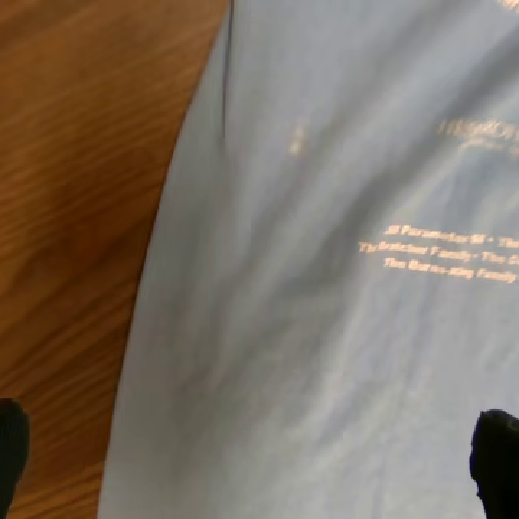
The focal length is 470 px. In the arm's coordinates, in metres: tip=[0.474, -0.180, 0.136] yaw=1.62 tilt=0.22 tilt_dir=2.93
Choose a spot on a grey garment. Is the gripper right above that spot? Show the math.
Grey garment: at (438, 189)
Spot straight below the gripper: (234, 260)
Gap right in the picture ≈ 0.098 m
Gap up in the picture ≈ 0.035 m
Picture right, in the arm's axes = (cos(yaw), sin(yaw)) = (cos(1.62), sin(1.62)) = (-0.049, 0.999)
Picture up, in the arm's axes = (-sin(yaw), cos(yaw)) = (-0.999, -0.049)
Move = gap right × picture right + gap up × picture up = 0.098 × (-0.049, 0.999) + 0.035 × (-0.999, -0.049) = (-0.040, 0.096) m
Goal = tip + move = (0.474, -0.180) + (-0.040, 0.096) = (0.434, -0.084) m
Distance to move = √((-0.040)² + 0.096²) = 0.104 m
Lined up (within 0.02 m)? 0.104 ≥ 0.02, so no
